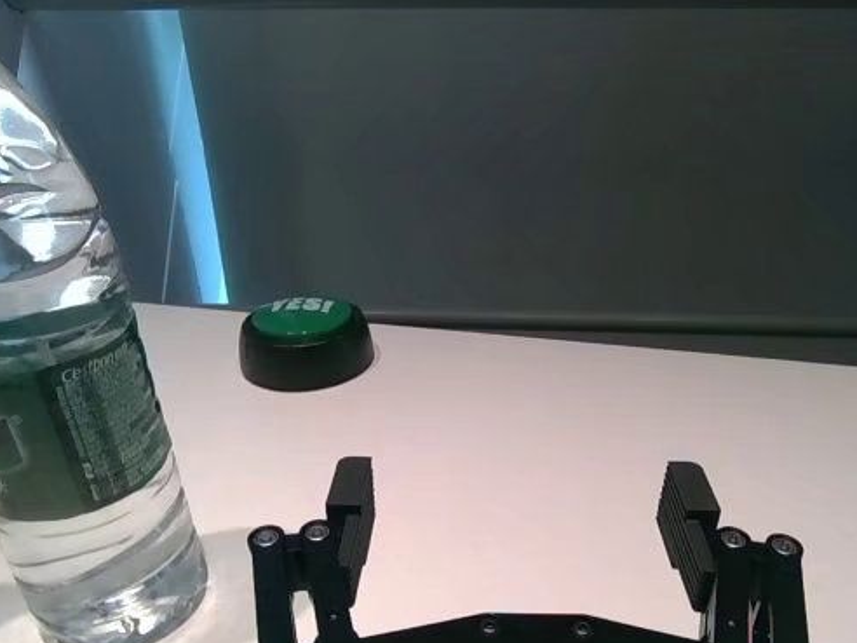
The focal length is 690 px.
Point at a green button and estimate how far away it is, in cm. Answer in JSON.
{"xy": [296, 318], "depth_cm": 43.2}
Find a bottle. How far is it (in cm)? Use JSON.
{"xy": [25, 342], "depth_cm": 19.5}
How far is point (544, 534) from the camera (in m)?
0.315
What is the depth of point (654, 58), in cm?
86.7
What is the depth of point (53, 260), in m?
0.196
